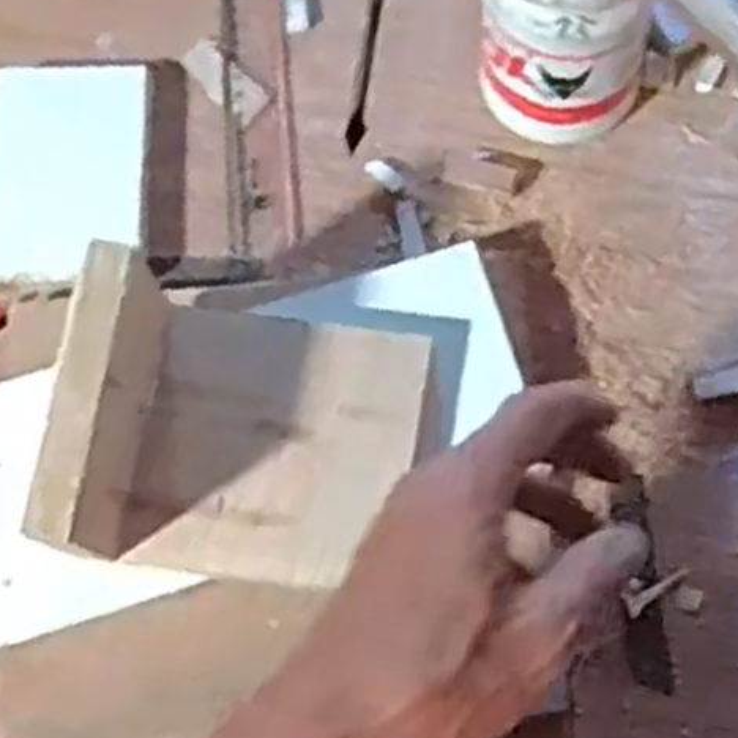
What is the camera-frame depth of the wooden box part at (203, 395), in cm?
46.1
